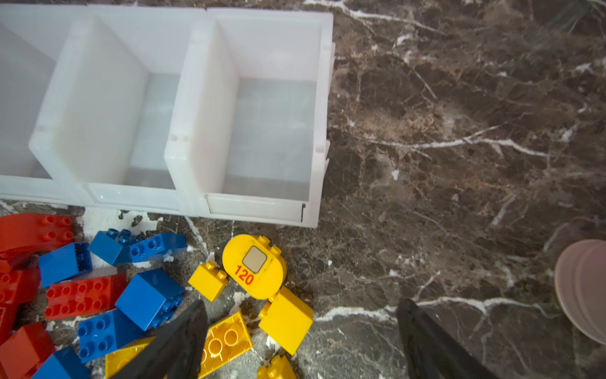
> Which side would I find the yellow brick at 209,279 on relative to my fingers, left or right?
left
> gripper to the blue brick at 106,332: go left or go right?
left
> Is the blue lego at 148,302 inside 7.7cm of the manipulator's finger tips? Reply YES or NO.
NO
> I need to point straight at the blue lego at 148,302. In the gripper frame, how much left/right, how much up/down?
left: 14.3cm; down: 8.8cm
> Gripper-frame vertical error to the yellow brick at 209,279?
down: 8.6cm
